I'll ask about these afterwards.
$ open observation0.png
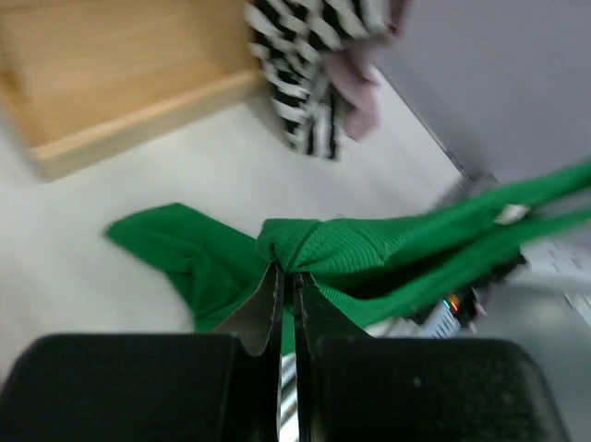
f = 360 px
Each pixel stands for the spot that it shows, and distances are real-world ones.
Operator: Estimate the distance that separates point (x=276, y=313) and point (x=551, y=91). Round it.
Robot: About 0.74 m.
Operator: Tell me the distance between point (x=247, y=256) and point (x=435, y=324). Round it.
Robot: About 0.31 m.
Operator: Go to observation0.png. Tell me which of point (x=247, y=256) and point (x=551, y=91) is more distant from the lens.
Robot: Point (x=551, y=91).
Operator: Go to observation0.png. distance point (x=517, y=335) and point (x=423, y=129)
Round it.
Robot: About 0.41 m.
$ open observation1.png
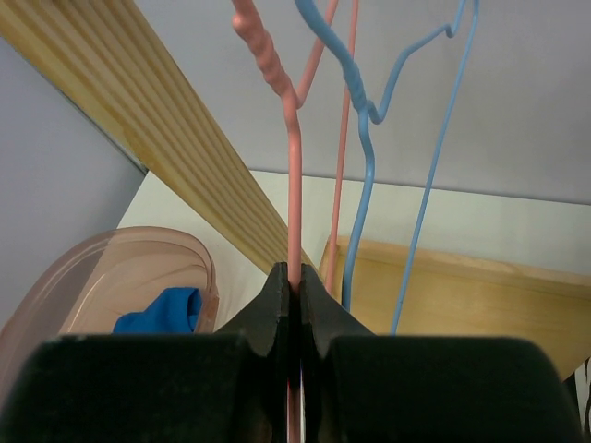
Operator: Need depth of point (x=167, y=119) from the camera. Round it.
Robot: About 0.18 m.
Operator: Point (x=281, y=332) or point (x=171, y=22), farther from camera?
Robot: Point (x=171, y=22).
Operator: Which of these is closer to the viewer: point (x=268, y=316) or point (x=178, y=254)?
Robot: Point (x=268, y=316).
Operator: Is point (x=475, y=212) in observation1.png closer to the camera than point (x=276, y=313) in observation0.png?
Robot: Nope.
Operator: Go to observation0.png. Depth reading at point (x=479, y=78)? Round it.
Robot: About 0.68 m.
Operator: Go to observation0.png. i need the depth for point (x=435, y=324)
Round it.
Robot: About 0.54 m.
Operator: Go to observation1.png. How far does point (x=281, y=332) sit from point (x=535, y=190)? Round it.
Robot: About 0.65 m.
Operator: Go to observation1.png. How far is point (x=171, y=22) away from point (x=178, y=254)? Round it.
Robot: About 0.37 m.
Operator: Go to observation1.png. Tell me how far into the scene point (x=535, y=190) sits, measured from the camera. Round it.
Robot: About 0.59 m.
